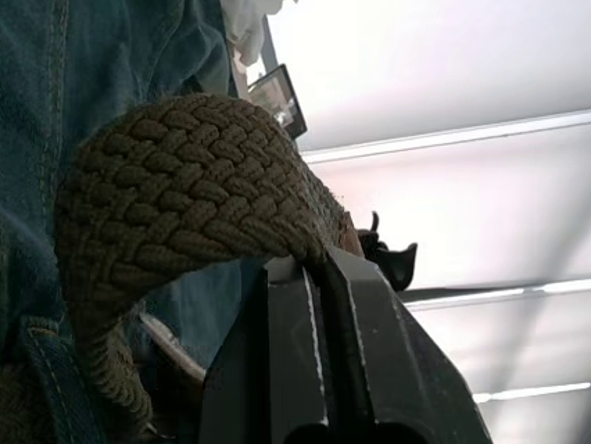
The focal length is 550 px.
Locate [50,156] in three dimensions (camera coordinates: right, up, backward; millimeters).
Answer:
(-78, 21, -168)

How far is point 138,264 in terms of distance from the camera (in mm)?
77

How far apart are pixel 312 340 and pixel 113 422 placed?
83 mm

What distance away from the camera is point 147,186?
3.23 inches

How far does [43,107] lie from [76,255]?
106 millimetres

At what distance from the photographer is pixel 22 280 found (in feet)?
0.433

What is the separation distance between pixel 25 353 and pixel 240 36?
53.4 cm

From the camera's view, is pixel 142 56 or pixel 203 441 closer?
pixel 203 441

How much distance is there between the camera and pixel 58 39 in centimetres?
18.7

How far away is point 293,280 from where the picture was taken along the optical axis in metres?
0.081

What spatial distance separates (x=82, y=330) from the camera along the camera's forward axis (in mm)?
85

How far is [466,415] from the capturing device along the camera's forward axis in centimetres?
6.3

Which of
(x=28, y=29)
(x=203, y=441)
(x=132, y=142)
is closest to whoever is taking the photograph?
(x=203, y=441)

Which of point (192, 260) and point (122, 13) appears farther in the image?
point (122, 13)

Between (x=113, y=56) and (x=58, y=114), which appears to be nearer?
(x=58, y=114)

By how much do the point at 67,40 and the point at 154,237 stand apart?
14.7cm

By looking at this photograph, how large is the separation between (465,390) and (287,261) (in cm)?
3.3

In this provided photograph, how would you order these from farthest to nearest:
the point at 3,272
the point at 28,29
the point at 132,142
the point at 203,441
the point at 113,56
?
1. the point at 113,56
2. the point at 28,29
3. the point at 3,272
4. the point at 132,142
5. the point at 203,441

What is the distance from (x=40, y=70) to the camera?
170mm

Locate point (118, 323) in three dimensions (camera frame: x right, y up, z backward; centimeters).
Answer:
(-3.0, -1.7, -8.9)

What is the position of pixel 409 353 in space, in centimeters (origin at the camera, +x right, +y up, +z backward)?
(1.4, -1.6, -6.7)

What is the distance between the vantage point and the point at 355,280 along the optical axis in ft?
0.260
